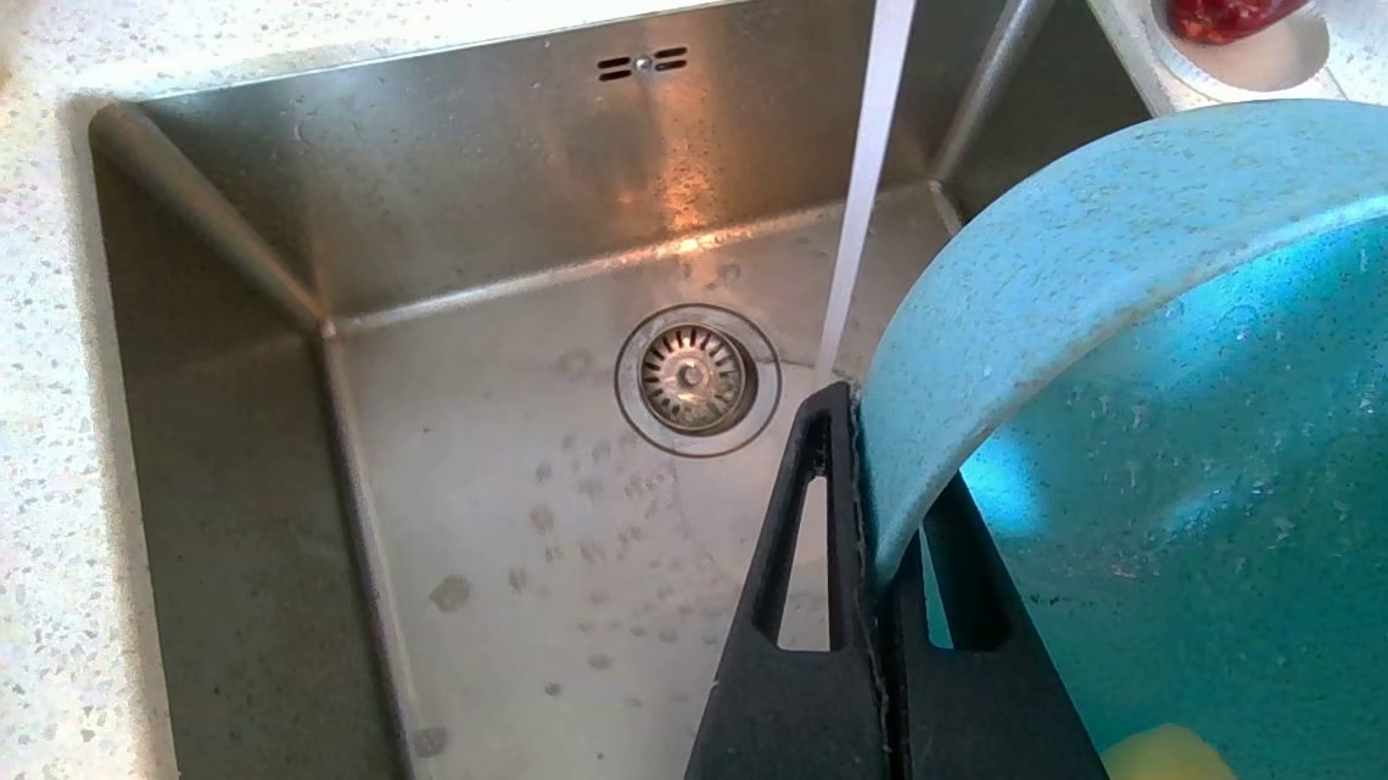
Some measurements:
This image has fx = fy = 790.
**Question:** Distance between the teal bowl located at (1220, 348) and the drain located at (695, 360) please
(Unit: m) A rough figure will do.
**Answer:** The vector from the teal bowl located at (1220, 348) to the drain located at (695, 360) has a length of 0.43 m.

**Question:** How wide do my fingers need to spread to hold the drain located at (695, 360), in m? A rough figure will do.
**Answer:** Measured across, the drain located at (695, 360) comes to 0.11 m.

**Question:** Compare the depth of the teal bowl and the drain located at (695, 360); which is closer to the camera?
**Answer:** In this photo, of the teal bowl and the drain located at (695, 360), the one closer to the camera is the teal bowl.

